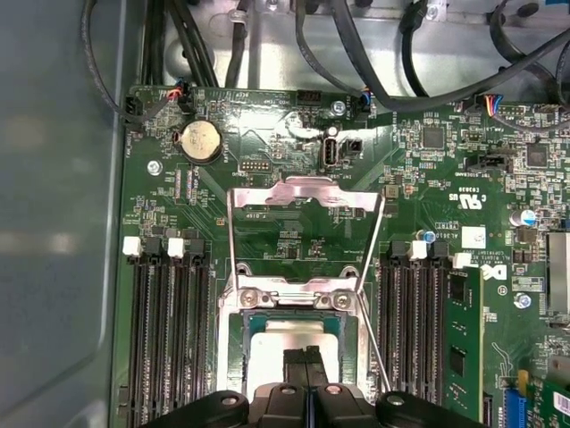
(1) Compare the depth of the cpu cover at (303, 192) and the spot at (275, 36). Which is farther?
Solution: the spot at (275, 36)
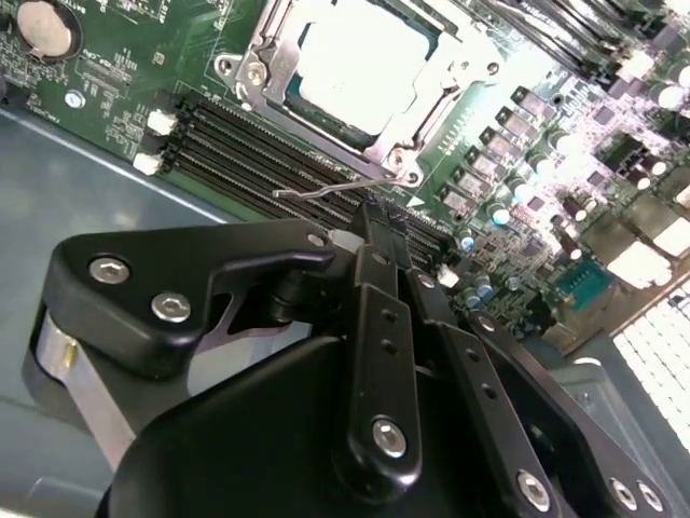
(2) Compare the depth of the small silvery square cpu at (362, 60) and the spot at (320, 447). Which is farther?
Solution: the small silvery square cpu at (362, 60)
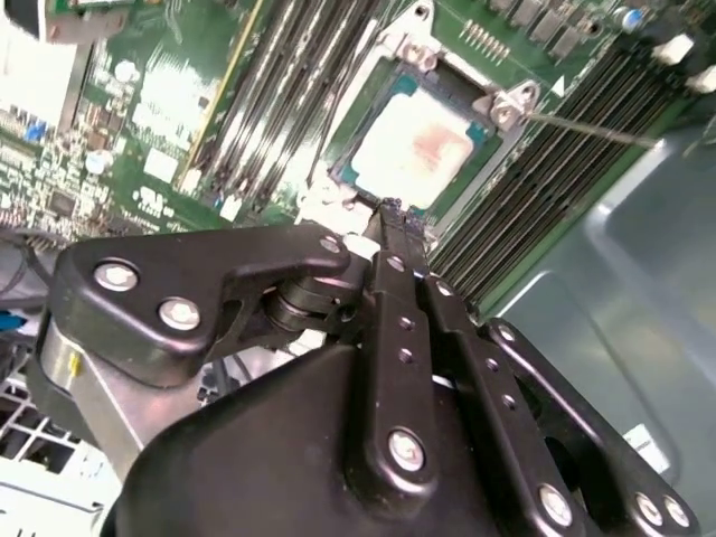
(3) Compare the depth of the spot at (253, 302) and the thin steel lever at (583, 130). Which is farther?
Solution: the thin steel lever at (583, 130)
